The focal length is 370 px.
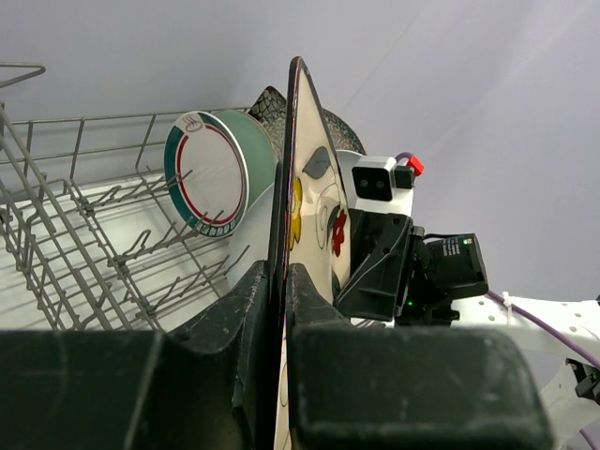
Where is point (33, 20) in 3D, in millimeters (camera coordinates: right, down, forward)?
(-263, -211, 370)

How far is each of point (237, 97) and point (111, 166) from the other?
0.836 feet

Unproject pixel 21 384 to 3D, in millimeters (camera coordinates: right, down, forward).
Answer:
(-23, 13, 31)

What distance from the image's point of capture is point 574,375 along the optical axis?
482mm

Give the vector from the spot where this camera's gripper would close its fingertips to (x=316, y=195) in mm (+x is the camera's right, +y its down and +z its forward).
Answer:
(19, -35, 59)

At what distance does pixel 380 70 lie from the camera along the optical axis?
2.990 ft

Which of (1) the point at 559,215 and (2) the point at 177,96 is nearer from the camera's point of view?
(2) the point at 177,96

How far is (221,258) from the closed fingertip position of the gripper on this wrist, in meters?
0.512

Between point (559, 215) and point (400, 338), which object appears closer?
point (400, 338)

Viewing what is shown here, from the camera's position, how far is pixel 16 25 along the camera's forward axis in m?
0.364

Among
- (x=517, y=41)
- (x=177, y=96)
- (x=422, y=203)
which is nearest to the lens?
(x=177, y=96)

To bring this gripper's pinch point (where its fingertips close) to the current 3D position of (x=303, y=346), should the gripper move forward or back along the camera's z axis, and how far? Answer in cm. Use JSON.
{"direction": "back", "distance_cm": 11.6}

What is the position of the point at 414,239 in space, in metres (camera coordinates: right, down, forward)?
(0.117, 0.011, 0.354)

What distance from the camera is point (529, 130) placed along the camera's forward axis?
0.756m

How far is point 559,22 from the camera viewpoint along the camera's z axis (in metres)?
0.681

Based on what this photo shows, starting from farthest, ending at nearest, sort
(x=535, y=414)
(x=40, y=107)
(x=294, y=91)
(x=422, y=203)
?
(x=422, y=203) → (x=40, y=107) → (x=294, y=91) → (x=535, y=414)

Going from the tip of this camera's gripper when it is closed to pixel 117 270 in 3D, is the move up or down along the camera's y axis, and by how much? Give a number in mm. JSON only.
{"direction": "down", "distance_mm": 43}

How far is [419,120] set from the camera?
0.888 meters

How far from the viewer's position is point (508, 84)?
757 mm

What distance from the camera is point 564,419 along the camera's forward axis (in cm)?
50.8

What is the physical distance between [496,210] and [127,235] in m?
0.775

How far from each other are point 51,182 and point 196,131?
22.3 centimetres

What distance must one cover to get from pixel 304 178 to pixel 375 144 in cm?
84.2

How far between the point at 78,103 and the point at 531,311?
2.037ft

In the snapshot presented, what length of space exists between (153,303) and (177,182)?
209 millimetres

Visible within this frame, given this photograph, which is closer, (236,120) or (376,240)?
(376,240)

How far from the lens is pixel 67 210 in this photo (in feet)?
1.781
